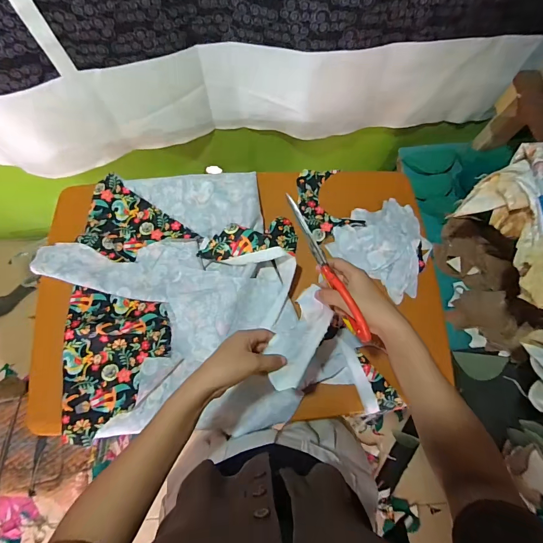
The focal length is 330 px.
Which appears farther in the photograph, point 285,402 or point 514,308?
point 514,308

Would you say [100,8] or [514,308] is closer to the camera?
[100,8]

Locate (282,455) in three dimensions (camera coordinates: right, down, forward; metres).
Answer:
(0.013, 0.232, 0.418)

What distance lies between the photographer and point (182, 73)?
2.161 feet

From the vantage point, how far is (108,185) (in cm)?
66.8

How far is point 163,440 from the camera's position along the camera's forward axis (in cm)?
34.9

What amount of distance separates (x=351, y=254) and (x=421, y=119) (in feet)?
1.466

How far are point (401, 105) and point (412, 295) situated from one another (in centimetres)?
44.8

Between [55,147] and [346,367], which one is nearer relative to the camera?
[346,367]

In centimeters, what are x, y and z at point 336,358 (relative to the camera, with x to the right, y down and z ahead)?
(11.4, 15.4, 58.5)

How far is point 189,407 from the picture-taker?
1.196 ft

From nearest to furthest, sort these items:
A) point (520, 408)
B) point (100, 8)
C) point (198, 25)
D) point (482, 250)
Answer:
point (100, 8) < point (198, 25) < point (520, 408) < point (482, 250)

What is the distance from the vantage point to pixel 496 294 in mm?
719

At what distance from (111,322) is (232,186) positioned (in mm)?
347

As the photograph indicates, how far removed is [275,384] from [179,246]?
33.5 centimetres

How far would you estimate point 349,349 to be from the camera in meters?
0.588

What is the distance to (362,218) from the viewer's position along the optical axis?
2.153ft

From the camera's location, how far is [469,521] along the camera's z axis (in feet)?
0.991

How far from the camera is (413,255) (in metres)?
0.654

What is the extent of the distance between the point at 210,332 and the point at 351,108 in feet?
1.898

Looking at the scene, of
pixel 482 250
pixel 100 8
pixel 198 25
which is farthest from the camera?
pixel 482 250

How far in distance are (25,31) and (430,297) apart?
0.814 m

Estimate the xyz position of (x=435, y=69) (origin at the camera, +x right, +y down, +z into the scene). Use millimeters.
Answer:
(340, -418, 686)
